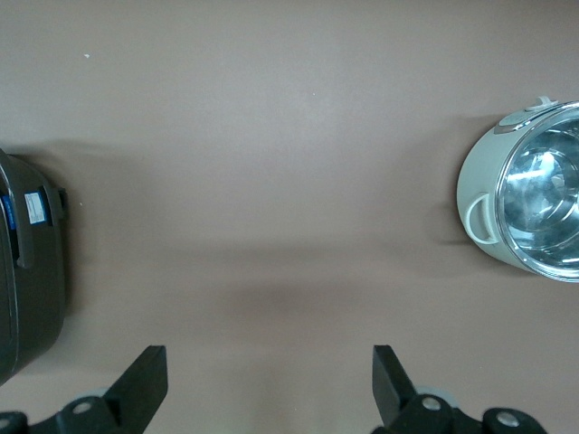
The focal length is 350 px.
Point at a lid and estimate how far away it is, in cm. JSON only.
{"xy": [537, 193], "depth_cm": 54.9}
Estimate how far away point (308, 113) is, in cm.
57.8
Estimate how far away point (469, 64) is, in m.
0.564
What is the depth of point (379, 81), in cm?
57.0
